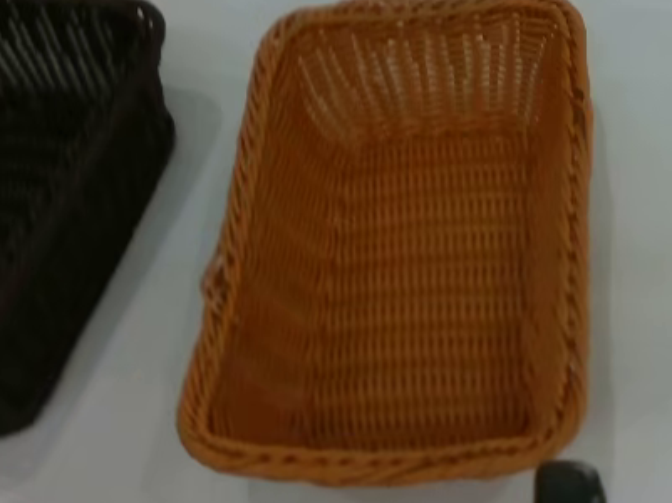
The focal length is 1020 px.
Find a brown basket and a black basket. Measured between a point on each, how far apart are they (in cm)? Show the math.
Brown basket: pixel (392, 337), depth ~ 58.3 cm
Black basket: pixel (51, 134), depth ~ 72.4 cm
Gap across the image ~ 28.2 cm
Depth gap = 72.4 - 58.3 = 14.1 cm
Distance = sqrt(gap across the image**2 + depth gap**2) = sqrt(28.2**2 + 14.1**2) = 31.5 cm
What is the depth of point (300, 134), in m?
0.631
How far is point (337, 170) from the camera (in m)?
0.657
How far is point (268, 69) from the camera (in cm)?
60.0
